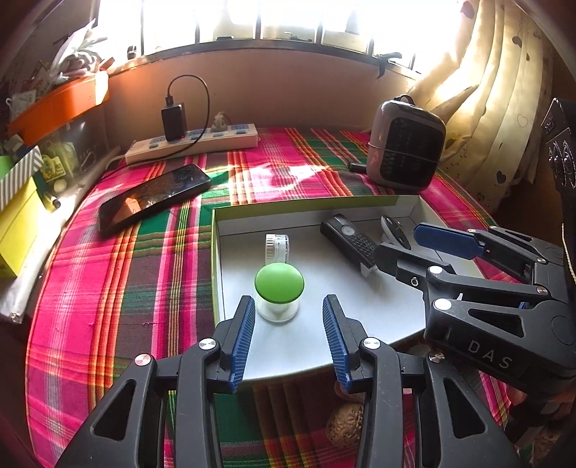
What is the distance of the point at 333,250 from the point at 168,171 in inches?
11.27

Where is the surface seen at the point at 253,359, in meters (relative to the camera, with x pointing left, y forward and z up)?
(0.023, 0.137, -0.079)

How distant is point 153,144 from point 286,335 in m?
0.394

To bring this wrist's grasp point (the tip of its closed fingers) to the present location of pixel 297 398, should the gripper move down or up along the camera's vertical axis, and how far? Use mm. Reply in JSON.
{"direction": "down", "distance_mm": 68}

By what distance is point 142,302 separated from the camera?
0.158 m

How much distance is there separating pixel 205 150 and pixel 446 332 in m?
0.405

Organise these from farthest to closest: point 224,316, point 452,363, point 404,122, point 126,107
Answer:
point 126,107 > point 404,122 > point 224,316 > point 452,363

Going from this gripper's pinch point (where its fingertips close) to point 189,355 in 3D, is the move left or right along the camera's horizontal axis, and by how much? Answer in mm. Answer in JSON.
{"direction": "left", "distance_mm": 36}

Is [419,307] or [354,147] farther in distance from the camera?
[354,147]

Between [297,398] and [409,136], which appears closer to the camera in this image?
[297,398]

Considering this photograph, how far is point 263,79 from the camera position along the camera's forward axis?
0.401 meters

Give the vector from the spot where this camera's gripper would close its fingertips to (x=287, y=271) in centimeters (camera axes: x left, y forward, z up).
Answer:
(0.0, 2.3, 1.6)

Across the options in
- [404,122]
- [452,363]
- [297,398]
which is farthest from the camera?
[404,122]

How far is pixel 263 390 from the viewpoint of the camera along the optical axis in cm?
12.5

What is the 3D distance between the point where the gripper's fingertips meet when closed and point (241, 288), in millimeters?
59

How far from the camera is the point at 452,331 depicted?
0.061 metres

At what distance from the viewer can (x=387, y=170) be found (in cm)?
28.4

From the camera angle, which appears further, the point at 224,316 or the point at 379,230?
the point at 379,230

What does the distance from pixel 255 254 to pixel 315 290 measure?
2.50 inches

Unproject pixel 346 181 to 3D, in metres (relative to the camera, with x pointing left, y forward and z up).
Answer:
(-0.087, 0.311, 0.093)

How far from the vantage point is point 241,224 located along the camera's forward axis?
20.9 centimetres

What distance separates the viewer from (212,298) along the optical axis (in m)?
0.170

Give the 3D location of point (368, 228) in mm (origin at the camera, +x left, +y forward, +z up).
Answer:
(-90, 239, 18)

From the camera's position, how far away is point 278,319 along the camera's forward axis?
0.519 ft

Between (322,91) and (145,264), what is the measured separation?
51.4 centimetres

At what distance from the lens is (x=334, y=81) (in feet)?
1.383

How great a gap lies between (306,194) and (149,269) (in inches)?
7.86
